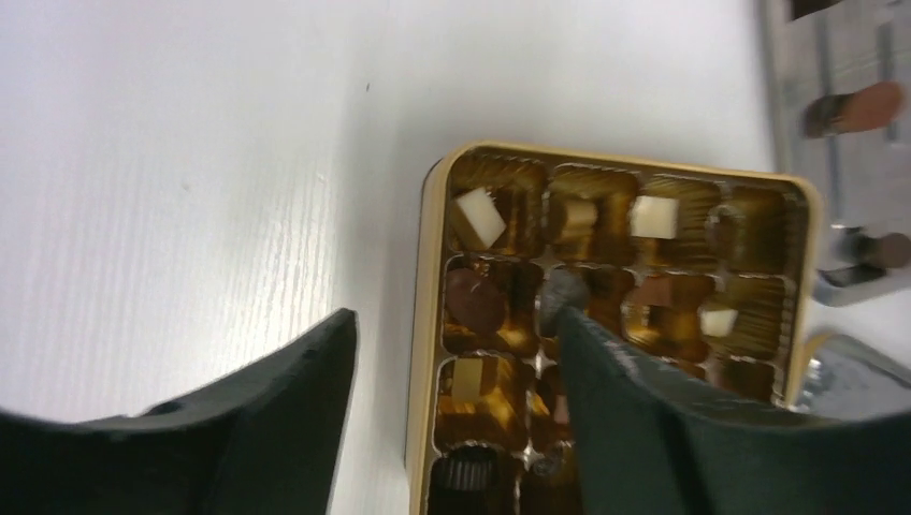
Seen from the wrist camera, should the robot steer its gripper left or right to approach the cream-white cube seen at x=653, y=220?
right
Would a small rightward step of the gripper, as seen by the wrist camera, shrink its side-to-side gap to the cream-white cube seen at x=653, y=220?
yes
